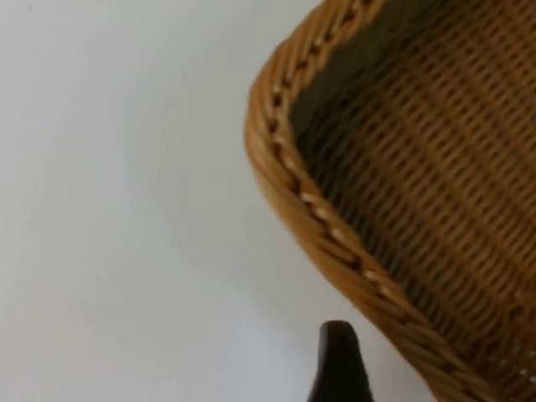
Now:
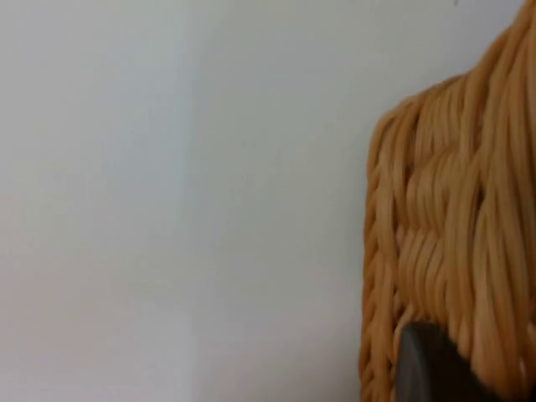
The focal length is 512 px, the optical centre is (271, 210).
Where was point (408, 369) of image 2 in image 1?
on the gripper
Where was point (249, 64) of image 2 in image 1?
[212, 96]
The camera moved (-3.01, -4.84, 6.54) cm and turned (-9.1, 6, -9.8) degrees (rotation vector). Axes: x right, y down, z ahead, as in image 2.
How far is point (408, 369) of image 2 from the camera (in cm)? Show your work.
Same point in image 1: it moves with the camera, so can't triangulate
Estimated depth ≈ 9.9 cm
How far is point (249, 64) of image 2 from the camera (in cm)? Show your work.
Same point in image 1: (212, 96)
Lens distortion: small
Corrected for the turn = (212, 96) rotated by (9.1, -6, 9.8) degrees = (182, -10)
Disparity in y = -10 − 64 = -74 px
Pixels from centre = -10 − 210 = -220 px
Depth = (focal length × move down − pixels from centre × move ahead) / disparity = (512 × (-4.84) − (-220) × 6.54) / (-74) = (-2478.08 − (-1438.8)) / (-74) = -1039.28 / (-74) = 14.0 cm
